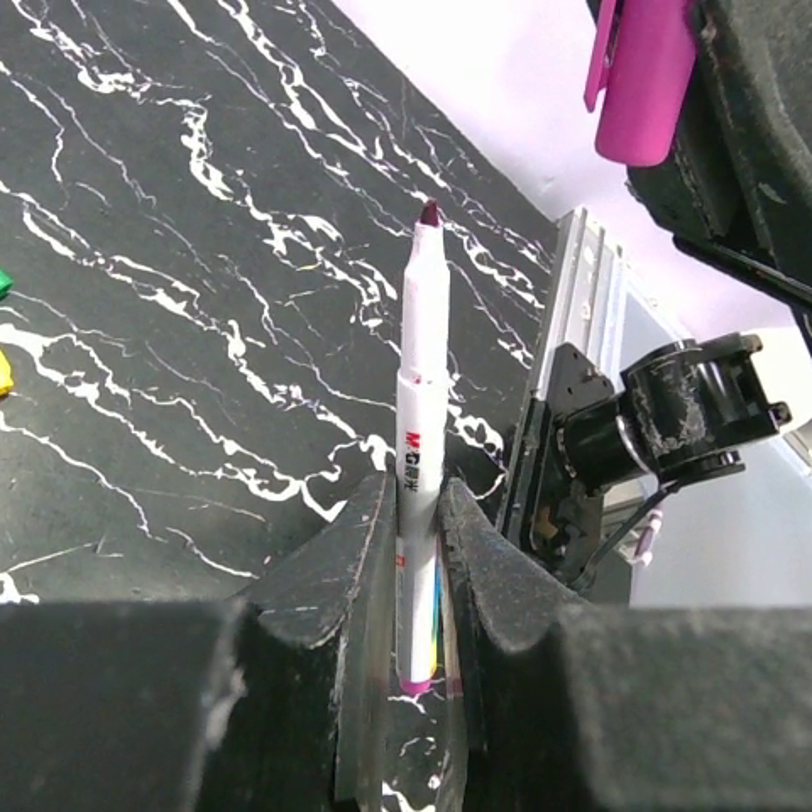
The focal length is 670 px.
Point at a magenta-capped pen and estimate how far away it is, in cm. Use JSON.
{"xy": [641, 66], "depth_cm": 8.8}
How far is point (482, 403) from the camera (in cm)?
46.4
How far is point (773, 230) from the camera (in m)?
0.12
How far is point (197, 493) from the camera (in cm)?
30.5
